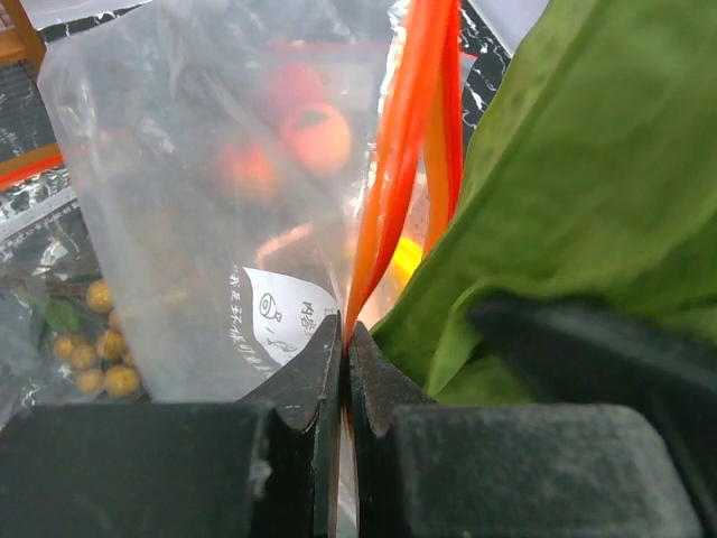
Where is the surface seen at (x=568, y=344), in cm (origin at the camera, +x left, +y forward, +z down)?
(-4.2, 8.4, 1.4)

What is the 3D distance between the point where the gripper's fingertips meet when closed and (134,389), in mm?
303

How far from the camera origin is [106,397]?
0.37m

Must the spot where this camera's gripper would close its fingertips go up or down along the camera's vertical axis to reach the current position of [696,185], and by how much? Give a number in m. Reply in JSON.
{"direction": "up", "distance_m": 0.032}

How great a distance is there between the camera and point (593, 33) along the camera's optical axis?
6.7 cm

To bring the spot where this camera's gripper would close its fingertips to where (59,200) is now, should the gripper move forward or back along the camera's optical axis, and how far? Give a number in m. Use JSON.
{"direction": "forward", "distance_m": 0.250}

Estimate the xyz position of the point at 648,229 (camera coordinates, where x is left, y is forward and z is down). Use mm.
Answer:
(-50, 73, -7)

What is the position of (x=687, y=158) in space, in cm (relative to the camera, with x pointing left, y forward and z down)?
(-5.0, 6.5, -1.7)

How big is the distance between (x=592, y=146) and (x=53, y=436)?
8.1cm

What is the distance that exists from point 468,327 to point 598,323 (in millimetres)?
26

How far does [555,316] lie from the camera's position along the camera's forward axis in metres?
0.08

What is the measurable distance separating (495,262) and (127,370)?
36.7 centimetres

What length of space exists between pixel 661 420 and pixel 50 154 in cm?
51.9

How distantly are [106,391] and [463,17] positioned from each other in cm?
70.4

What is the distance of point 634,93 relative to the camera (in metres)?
0.07

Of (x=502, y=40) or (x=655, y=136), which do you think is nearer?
(x=655, y=136)

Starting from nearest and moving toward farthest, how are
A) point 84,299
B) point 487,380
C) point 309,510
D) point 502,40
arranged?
point 309,510, point 487,380, point 84,299, point 502,40

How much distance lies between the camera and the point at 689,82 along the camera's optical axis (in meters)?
0.06

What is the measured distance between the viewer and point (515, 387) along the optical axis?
0.330 ft

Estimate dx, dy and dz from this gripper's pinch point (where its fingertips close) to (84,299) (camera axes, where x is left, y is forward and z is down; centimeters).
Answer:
(22.4, 21.9, 0.5)

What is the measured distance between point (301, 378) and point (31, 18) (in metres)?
0.61

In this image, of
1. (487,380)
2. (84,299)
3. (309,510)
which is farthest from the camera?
(84,299)

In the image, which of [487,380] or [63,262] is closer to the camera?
[487,380]

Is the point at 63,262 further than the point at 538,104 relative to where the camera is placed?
Yes

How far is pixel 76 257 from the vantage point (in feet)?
1.27

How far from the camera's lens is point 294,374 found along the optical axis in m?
0.09

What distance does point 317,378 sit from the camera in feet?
0.30
